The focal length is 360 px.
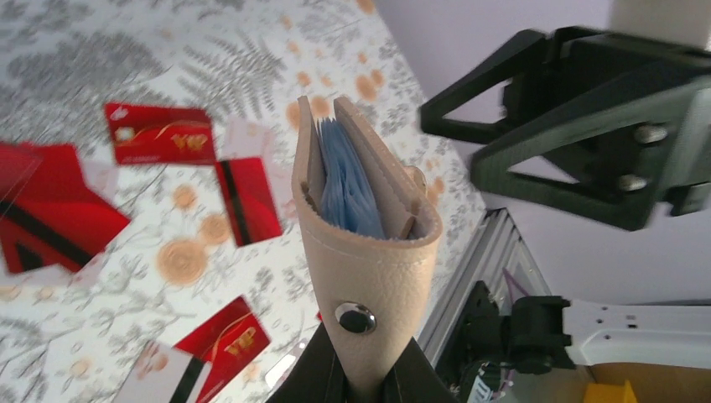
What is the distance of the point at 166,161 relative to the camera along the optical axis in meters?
0.314

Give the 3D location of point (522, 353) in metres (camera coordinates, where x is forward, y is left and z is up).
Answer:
(0.446, -0.205, -0.190)

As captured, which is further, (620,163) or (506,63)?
(506,63)

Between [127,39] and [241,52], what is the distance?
0.113 m

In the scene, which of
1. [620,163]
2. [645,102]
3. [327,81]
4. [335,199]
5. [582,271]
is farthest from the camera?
[582,271]

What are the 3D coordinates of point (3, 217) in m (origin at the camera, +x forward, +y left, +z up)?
(0.233, 0.229, -0.011)

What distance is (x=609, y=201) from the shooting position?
5.95 inches

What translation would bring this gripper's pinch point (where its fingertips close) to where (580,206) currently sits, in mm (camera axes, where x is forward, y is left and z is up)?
(57, -92, 32)

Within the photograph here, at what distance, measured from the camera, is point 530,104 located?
0.198 meters

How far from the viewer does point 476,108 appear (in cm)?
64.7

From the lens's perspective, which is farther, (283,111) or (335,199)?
(283,111)

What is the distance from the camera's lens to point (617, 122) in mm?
130

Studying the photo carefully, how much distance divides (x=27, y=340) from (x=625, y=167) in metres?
0.344

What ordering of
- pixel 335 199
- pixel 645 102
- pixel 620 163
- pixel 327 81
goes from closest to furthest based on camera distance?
1. pixel 335 199
2. pixel 645 102
3. pixel 620 163
4. pixel 327 81

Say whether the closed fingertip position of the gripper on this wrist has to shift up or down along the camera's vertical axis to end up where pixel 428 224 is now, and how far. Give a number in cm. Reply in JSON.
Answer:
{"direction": "up", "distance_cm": 3.1}

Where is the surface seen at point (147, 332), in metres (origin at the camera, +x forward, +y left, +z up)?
(0.273, 0.159, -0.100)

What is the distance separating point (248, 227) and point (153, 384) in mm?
146

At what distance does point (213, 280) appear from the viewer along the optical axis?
31.6 centimetres

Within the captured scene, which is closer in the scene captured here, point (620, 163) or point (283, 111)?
point (620, 163)

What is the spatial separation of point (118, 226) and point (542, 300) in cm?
46.4

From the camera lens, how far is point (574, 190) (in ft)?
0.498

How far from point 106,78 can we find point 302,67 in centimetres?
22.3

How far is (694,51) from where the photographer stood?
139mm

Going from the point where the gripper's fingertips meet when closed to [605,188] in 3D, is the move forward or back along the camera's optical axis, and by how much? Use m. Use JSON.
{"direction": "forward", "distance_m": 0.060}

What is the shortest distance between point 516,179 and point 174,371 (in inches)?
11.07

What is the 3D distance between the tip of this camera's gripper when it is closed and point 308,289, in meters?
0.296

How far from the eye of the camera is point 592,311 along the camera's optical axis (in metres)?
0.412
